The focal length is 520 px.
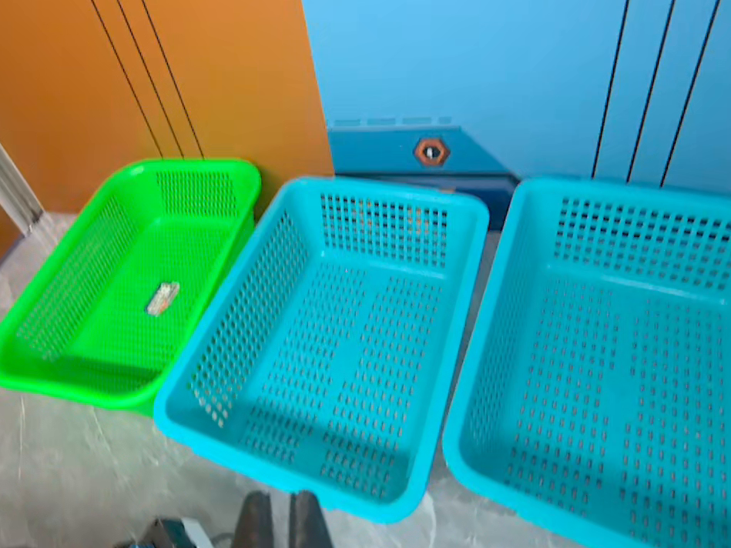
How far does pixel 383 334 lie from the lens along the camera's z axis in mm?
643

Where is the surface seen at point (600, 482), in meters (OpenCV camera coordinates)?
(0.207, 0.172, 0.523)

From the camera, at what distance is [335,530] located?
0.511m

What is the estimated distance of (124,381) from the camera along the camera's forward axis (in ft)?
2.106

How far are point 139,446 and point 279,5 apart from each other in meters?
0.507

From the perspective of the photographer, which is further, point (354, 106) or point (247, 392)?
point (354, 106)

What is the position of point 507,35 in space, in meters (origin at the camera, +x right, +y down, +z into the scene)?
(0.148, -0.241, 0.565)

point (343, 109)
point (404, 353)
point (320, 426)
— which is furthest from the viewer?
point (343, 109)

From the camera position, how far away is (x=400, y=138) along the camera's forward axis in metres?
0.684

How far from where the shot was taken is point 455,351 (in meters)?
0.495

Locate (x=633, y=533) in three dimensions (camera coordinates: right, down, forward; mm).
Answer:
(220, 201, 495)

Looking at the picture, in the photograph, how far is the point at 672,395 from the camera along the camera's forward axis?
56.5 centimetres

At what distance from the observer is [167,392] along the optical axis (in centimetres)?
50.2

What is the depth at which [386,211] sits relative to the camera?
0.669 meters

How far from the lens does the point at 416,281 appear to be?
68.9 centimetres

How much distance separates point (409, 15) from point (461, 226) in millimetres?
233

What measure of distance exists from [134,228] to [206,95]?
251 millimetres

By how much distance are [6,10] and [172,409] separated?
1.856 feet

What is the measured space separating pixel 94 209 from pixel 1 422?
0.293 meters

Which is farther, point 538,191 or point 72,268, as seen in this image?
point 72,268

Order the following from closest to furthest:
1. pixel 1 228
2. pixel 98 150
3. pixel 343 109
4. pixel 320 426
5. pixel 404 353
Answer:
pixel 320 426
pixel 404 353
pixel 343 109
pixel 98 150
pixel 1 228

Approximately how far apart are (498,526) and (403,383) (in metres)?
0.155

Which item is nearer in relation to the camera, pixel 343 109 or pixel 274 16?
pixel 274 16
